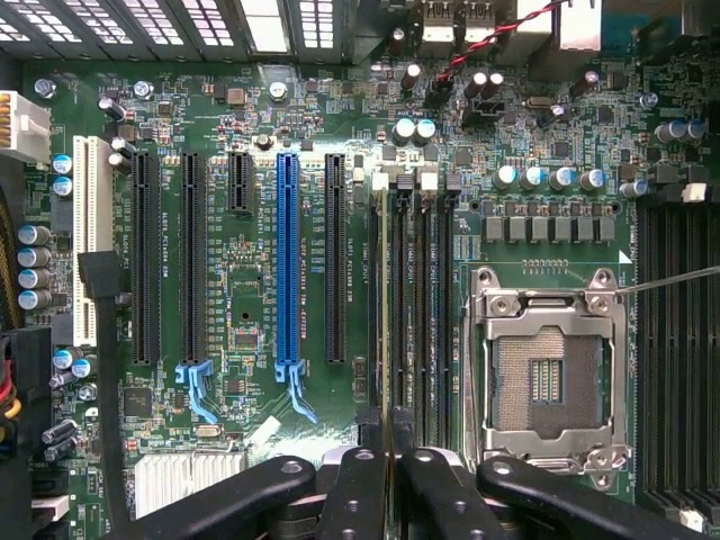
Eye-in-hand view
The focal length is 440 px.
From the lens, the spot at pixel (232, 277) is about 7.7 inches away.
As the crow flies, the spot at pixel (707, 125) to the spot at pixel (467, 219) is 4.9 inches.
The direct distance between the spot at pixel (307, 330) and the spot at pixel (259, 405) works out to 1.6 inches.
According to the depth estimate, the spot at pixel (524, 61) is 7.8 inches from the camera.
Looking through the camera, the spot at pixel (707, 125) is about 8.2 inches away.
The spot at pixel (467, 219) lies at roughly 7.9 inches from the camera.
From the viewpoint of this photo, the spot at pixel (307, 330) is 7.8 inches away.
